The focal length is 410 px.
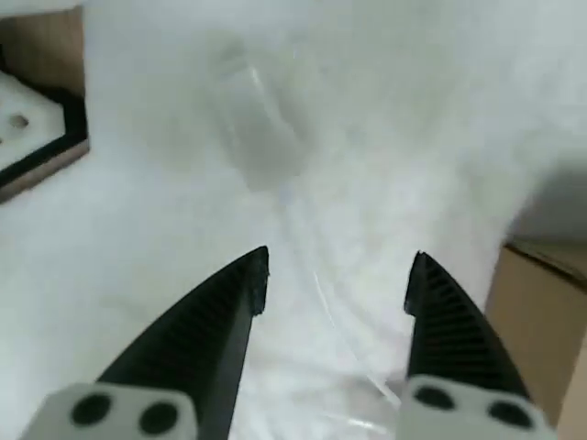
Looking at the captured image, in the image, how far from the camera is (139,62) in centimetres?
14.9

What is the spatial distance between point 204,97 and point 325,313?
10.4 centimetres

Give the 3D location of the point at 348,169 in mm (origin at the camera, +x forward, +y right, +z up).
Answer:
(170, 19, 21)

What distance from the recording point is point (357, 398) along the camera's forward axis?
19.7cm

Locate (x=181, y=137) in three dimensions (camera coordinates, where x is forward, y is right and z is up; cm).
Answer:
(15.8, -4.6, 3.1)

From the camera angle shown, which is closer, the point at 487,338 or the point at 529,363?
the point at 487,338

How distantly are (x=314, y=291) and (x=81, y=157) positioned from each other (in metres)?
0.107

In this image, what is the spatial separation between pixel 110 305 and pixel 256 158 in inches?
3.37

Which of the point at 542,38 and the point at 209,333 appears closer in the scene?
the point at 209,333

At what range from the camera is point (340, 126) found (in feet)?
0.543

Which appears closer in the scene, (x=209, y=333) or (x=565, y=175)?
(x=209, y=333)

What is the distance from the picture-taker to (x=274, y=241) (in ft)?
0.571

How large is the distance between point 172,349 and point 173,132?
0.092m

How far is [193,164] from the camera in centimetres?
16.2

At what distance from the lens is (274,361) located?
7.39 inches

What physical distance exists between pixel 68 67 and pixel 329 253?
4.73 inches

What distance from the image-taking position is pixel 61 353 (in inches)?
6.92

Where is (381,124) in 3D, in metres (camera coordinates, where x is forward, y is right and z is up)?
(0.167, 0.032, 0.039)

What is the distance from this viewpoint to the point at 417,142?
171 millimetres

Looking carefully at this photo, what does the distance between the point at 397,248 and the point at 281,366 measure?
0.075 meters

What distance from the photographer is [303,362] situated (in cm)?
18.9
